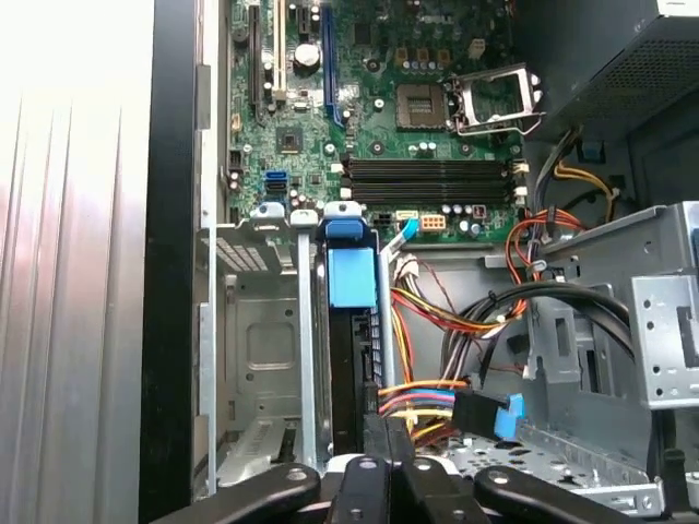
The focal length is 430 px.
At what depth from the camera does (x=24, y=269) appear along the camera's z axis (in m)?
0.339

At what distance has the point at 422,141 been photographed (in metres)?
0.368

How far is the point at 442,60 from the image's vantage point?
37.9 centimetres

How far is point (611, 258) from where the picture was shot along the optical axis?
26.9 centimetres

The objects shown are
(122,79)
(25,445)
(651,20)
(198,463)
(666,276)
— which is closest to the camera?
(198,463)

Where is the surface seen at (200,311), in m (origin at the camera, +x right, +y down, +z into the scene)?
(-0.062, 0.018, 0.180)

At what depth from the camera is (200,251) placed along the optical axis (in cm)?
18.3

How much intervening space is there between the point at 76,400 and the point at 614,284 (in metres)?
0.390

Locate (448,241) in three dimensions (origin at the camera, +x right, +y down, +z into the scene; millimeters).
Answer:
(82, -21, 358)

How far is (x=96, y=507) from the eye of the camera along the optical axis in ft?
1.044

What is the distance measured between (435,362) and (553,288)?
115mm

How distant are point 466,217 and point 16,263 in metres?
0.364

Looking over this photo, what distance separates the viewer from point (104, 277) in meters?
0.344

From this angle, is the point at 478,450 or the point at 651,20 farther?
the point at 478,450

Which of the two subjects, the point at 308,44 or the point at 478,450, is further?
the point at 308,44

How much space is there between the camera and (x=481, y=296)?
0.366 meters

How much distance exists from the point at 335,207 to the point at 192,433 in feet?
0.370

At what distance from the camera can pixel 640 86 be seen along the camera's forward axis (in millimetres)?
310

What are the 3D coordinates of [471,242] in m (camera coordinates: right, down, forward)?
(0.102, -0.020, 0.362)

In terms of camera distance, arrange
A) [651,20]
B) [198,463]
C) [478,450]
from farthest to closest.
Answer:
[478,450], [651,20], [198,463]

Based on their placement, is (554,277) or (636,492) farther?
(554,277)

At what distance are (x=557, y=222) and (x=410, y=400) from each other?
0.207 meters

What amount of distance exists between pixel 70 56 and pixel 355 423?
390mm
